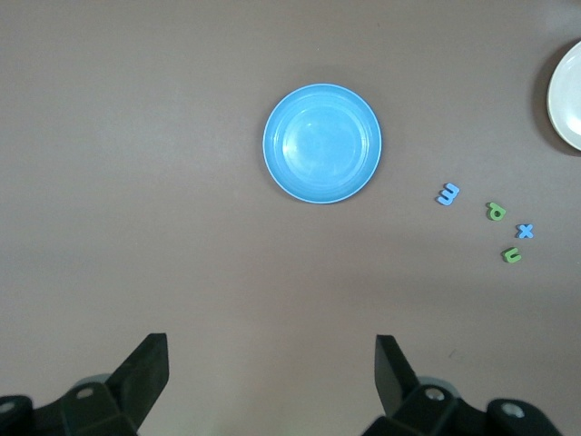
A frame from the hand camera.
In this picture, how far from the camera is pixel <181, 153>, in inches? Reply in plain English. The camera sees pixel <181, 153> at a depth of 24.5 inches.
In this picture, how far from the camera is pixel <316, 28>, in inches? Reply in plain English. The camera sees pixel <316, 28> at a depth of 23.4 inches.
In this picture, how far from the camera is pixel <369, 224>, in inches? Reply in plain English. The camera sees pixel <369, 224> at a depth of 24.8 inches.
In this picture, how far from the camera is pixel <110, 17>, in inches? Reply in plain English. The camera sees pixel <110, 17> at a depth of 23.6 inches.
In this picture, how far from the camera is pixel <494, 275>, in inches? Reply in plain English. The camera sees pixel <494, 275> at a depth of 25.1 inches.
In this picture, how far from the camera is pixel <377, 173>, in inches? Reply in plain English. The camera sees pixel <377, 173> at a depth of 24.4 inches.
